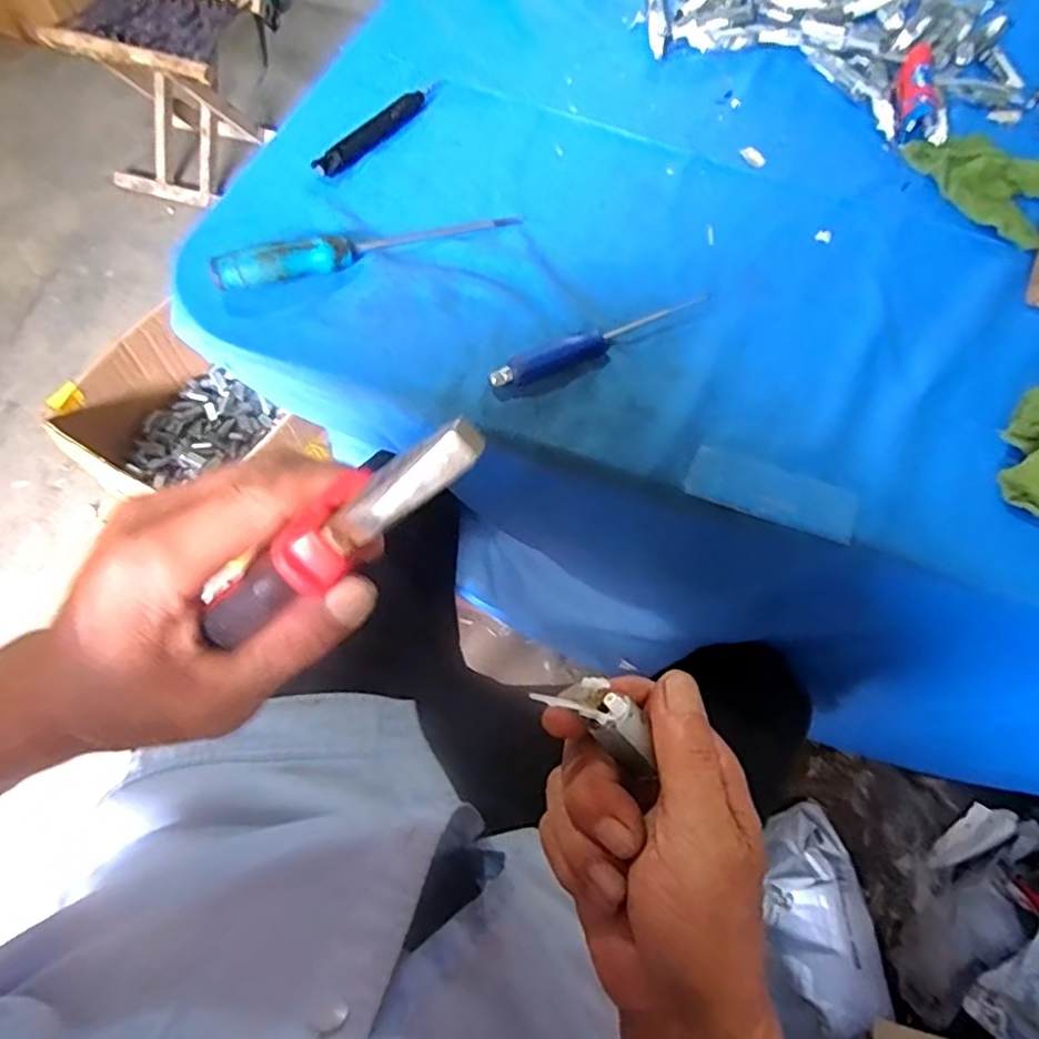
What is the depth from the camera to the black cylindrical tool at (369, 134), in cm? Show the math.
Edge pixels: (319, 172), (428, 91)
Actual size across the line of sight ≈ 12.4 cm
Size in the image = √((428 - 319)² + (172 - 91)²) = 136 px
Focal length ≈ 680 px
Distance = focal length × actual size / size in the image = 680 × 12.4 / 136 = 62.0 cm
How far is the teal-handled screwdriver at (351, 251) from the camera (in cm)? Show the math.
Edge pixels: (213, 273), (520, 222)
Actual size across the line of sight ≈ 24.9 cm
Size in the image = √((520 - 213)² + (273 - 222)²) = 311 px
Distance = focal length × actual size / size in the image = 680 × 24.9 / 311 = 54.4 cm
